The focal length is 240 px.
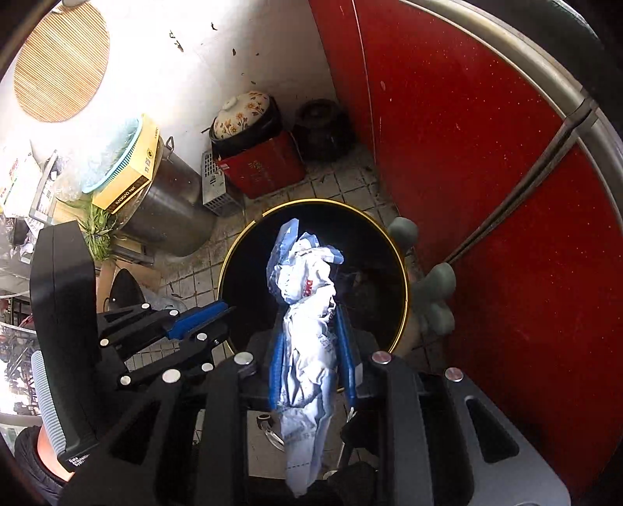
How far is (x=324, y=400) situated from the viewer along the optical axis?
3.08 inches

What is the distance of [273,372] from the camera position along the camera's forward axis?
7.5cm

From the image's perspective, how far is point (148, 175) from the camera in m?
0.588

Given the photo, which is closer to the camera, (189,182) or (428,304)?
(428,304)

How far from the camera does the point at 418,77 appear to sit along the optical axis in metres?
0.219

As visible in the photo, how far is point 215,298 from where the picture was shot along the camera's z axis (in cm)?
88.2

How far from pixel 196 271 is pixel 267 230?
75.8 cm

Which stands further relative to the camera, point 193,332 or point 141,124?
point 141,124

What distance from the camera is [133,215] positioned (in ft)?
2.011

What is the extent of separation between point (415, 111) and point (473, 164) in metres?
0.140

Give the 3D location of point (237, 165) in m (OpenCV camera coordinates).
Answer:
(-0.257, -0.305, 0.741)

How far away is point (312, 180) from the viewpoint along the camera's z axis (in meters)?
0.908

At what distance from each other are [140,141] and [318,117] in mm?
608

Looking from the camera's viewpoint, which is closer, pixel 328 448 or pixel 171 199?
pixel 328 448

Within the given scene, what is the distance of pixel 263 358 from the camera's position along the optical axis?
3.16 inches

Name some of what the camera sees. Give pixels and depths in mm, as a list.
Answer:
- crumpled blue-and-white wrapper [307,280]: 119 mm

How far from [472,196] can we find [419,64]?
17.7 cm

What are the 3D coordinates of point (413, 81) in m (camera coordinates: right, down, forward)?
(0.135, -0.234, 0.239)
